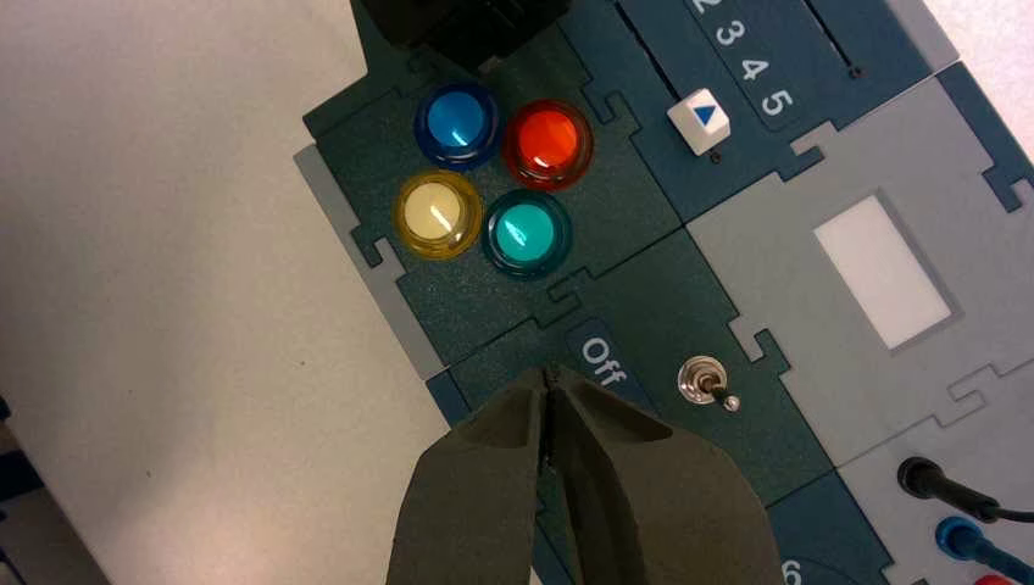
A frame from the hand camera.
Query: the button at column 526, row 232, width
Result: Approx. 3.1 cm.
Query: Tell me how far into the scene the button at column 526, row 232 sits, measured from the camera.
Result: Approx. 17.7 cm.
